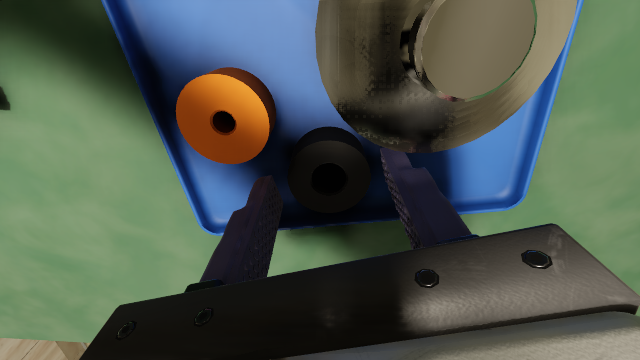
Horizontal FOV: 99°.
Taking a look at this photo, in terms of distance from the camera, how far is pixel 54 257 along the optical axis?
220 millimetres

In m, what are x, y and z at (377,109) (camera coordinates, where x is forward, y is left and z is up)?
(0.065, -0.014, 0.017)

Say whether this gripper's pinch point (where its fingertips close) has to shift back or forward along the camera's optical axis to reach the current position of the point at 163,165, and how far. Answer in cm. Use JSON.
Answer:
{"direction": "forward", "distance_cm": 2.4}

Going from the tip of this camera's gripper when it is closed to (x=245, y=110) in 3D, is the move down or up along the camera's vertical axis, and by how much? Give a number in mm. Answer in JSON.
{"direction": "up", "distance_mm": 32}

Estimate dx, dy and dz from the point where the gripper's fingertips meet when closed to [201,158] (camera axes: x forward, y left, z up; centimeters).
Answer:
(1.7, 7.8, 1.2)

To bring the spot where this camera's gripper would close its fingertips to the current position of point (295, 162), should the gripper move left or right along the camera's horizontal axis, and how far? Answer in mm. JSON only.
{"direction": "left", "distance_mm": 18}

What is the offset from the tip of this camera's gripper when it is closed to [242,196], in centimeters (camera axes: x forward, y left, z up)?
(3.1, 5.7, -1.3)

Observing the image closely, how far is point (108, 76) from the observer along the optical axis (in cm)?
15.0

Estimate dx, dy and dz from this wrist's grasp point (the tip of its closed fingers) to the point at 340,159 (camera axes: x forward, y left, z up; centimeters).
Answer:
(-0.8, -0.6, 0.9)

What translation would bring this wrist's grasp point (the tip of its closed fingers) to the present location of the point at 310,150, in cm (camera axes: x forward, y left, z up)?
(-1.0, 1.0, 1.4)

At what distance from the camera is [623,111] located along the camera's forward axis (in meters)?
0.156

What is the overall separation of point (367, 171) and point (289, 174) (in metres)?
0.042

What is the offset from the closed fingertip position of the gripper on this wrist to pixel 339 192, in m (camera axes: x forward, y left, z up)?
(0.002, -0.006, -0.009)

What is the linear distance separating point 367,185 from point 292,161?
43mm

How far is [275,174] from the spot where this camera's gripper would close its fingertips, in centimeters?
4.0

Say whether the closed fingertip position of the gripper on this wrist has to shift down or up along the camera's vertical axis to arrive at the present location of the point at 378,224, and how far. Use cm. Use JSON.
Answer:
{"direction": "down", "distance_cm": 3.4}

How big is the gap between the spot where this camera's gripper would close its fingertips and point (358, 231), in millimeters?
67

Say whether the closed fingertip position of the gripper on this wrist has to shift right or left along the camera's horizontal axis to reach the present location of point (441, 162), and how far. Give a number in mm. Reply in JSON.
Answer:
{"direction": "right", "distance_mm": 70}

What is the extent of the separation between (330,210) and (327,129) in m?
0.047

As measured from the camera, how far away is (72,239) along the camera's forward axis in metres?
0.210
